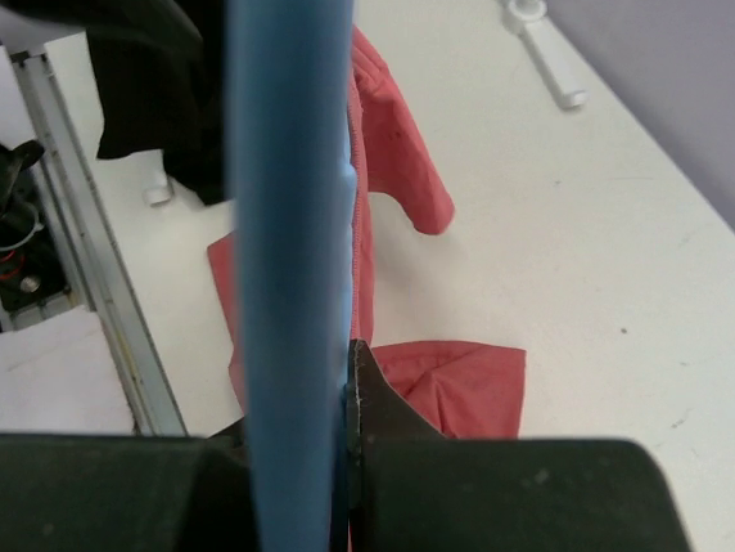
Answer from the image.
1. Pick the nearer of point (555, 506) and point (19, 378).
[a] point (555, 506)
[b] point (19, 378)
[a]
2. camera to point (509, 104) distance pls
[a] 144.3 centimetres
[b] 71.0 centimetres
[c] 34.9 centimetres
[b]
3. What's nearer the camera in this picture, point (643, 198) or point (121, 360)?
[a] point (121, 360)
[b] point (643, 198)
[a]
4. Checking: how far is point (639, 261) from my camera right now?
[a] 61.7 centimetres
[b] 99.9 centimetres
[a]
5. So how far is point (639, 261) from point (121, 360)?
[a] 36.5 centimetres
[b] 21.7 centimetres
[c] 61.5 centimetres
[c]
